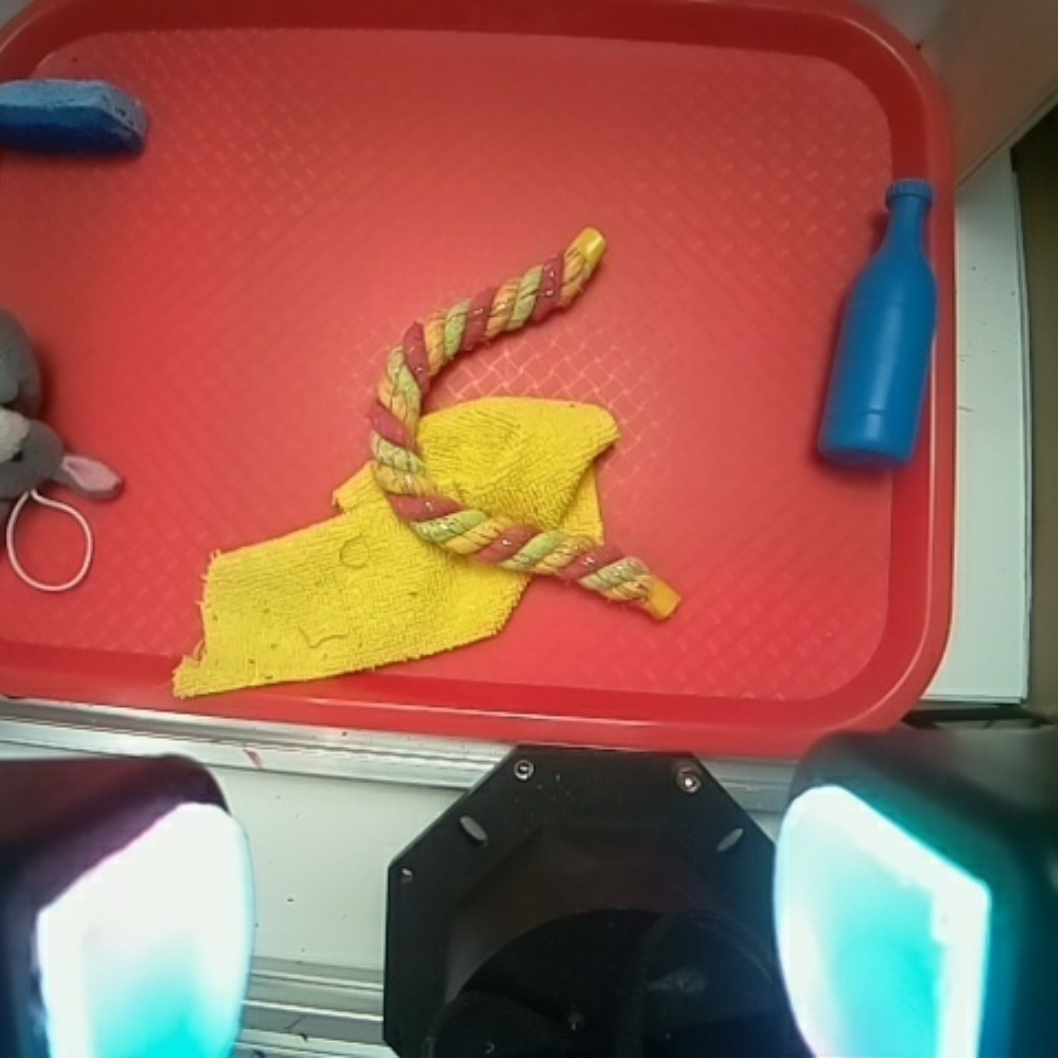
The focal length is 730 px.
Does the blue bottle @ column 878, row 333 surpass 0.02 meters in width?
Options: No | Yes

Yes

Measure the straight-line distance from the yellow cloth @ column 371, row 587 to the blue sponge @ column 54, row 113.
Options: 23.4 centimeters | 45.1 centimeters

23.4 centimeters

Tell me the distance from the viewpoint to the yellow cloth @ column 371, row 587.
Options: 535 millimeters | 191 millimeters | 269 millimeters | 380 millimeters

269 millimeters

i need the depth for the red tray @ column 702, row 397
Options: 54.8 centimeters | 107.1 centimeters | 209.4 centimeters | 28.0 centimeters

28.0 centimeters

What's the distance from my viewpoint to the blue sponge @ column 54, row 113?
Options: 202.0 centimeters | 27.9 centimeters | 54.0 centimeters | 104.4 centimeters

27.9 centimeters

